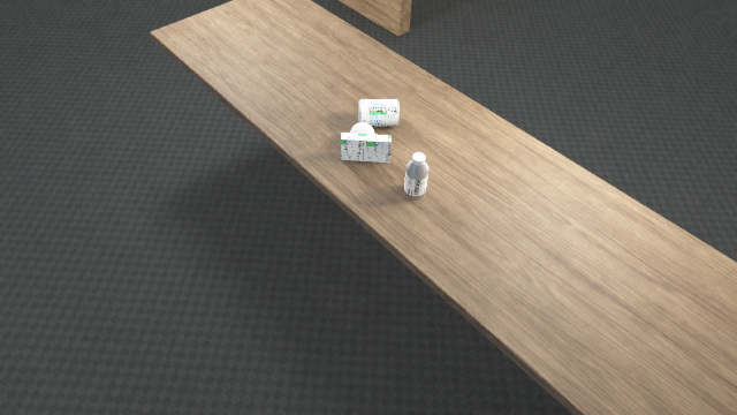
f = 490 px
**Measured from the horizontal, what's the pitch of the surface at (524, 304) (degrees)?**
0 deg.

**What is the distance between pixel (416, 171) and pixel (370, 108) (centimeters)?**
28.2 cm.

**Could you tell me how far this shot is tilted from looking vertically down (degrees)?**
40 deg.

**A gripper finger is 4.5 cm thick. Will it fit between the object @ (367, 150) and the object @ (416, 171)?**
Yes.

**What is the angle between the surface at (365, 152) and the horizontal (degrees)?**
90 deg.

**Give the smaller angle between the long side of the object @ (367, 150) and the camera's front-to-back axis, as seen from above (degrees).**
87 deg.

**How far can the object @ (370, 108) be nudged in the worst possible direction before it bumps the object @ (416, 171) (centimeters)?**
20.1 cm.

